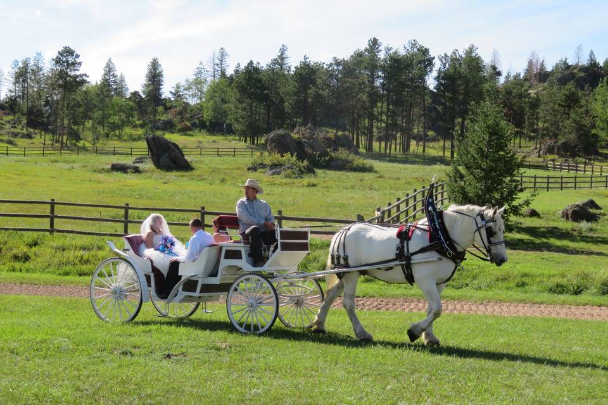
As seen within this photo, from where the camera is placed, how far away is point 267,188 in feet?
144

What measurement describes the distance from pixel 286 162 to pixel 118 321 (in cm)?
4626

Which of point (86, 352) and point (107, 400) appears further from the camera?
point (86, 352)

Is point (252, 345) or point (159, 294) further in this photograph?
point (159, 294)

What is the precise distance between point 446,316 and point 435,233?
4608 mm

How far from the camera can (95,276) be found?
10.9 metres

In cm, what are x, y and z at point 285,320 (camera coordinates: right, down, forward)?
(-32, 203, 1095)

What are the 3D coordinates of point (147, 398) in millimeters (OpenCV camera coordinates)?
(-1522, 1917, 6203)

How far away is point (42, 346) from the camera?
793 centimetres

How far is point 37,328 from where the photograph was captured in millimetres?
9266

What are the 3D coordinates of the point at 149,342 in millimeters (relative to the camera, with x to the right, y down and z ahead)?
(-2059, 1857, 8461)

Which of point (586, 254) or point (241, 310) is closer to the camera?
point (241, 310)

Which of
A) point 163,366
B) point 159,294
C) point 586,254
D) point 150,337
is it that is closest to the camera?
point 163,366

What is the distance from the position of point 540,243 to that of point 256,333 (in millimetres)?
21773

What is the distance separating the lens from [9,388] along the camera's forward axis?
245 inches

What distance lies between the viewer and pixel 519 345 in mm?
9695

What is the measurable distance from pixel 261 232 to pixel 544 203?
34043 millimetres

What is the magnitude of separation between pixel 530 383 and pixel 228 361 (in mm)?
3478

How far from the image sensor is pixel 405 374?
730 centimetres

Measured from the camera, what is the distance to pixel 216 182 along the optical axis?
4797cm

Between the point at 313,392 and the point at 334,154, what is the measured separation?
5867cm

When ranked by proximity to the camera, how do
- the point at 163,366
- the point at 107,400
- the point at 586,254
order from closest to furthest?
1. the point at 107,400
2. the point at 163,366
3. the point at 586,254

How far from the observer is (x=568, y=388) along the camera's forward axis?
698 centimetres
